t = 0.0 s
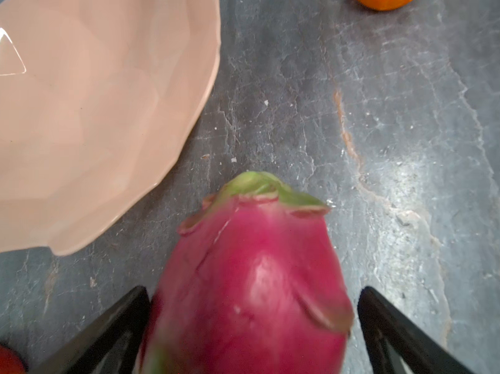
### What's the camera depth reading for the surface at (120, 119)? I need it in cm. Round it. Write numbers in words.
Nineteen centimetres.

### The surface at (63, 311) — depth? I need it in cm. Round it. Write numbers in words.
Seventeen centimetres.

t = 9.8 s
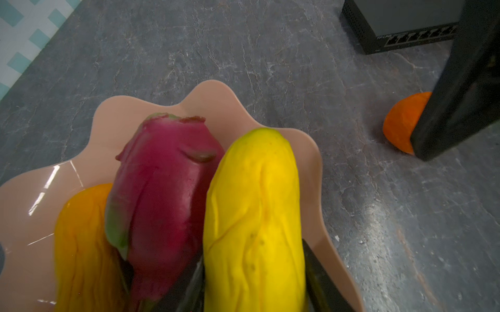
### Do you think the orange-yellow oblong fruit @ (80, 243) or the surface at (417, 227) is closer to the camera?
The orange-yellow oblong fruit @ (80, 243).

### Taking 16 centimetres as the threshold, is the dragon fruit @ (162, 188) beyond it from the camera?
No.

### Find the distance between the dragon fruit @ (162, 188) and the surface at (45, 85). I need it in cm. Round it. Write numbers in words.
Thirty-five centimetres.

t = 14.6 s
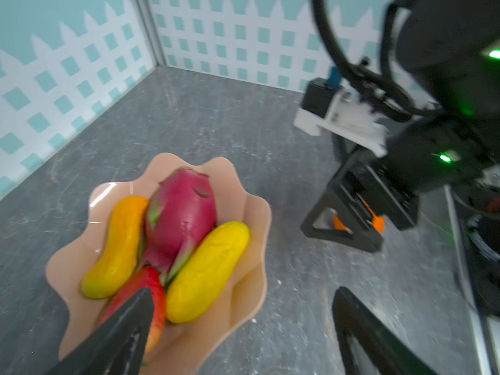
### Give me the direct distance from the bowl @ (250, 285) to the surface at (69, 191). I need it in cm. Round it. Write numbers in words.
Thirty-six centimetres.

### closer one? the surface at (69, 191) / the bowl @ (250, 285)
The bowl @ (250, 285).

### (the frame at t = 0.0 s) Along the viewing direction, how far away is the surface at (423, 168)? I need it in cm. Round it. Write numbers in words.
Fourteen centimetres.

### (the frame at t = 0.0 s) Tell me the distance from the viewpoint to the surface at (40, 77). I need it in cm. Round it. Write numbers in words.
Twenty centimetres.

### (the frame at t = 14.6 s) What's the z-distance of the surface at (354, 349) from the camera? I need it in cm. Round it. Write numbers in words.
Eight centimetres.

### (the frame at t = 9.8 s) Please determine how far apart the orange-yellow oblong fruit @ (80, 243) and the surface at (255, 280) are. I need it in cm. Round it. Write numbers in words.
Thirteen centimetres.

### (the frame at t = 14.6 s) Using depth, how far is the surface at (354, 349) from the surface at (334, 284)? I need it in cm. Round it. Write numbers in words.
Twenty-two centimetres.

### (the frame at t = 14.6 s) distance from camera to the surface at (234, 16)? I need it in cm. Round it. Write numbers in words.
Fifty centimetres.

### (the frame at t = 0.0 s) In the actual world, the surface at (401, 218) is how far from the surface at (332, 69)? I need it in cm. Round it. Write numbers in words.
Twelve centimetres.

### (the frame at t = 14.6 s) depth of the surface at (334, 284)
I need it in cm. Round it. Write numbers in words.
Twenty-eight centimetres.

